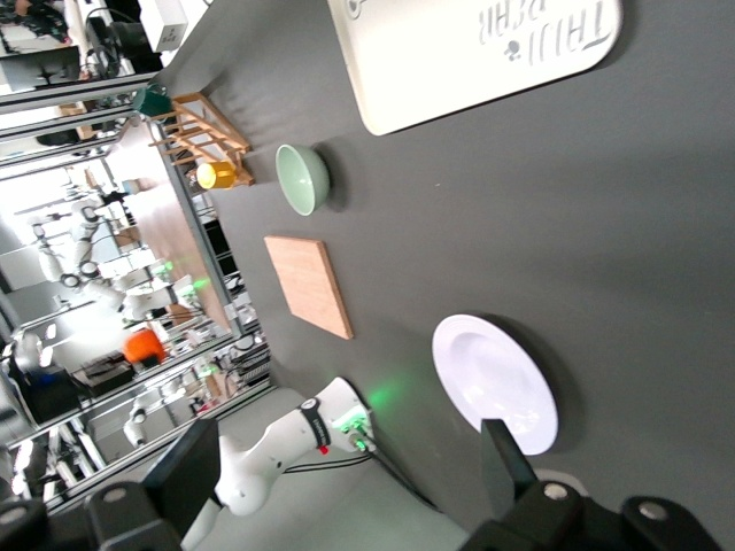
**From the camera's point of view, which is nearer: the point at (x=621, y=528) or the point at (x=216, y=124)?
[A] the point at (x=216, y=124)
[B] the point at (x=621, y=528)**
[B] the point at (x=621, y=528)

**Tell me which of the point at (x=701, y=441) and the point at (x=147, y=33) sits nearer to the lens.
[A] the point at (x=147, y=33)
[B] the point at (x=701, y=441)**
[B] the point at (x=701, y=441)

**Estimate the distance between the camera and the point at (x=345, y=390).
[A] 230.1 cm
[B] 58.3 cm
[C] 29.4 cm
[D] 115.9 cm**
[D] 115.9 cm

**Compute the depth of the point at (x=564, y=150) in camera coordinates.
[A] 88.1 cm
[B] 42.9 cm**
[B] 42.9 cm

